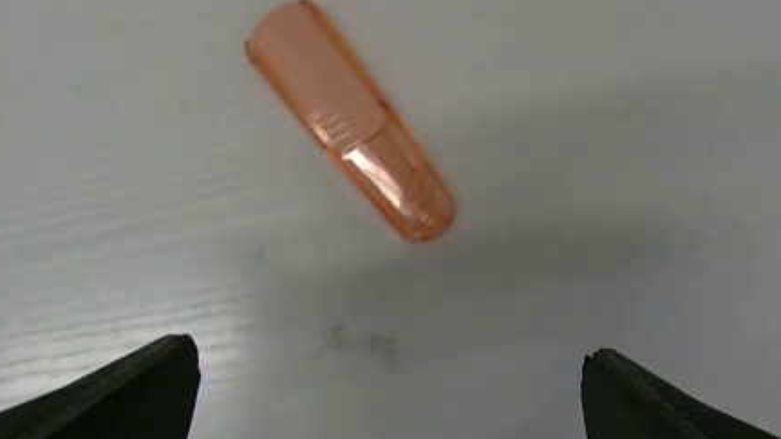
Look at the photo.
**Across, is the orange stub bigger than 2 in?
A: No B: Yes**
A

**So how far away from us is the table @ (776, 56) in this picture?
A: 9.4 in B: 14.1 in**
A

**How long does the orange stub measure from end to end?
A: 3.4 in B: 0.8 in C: 2.1 in D: 1.2 in**
A

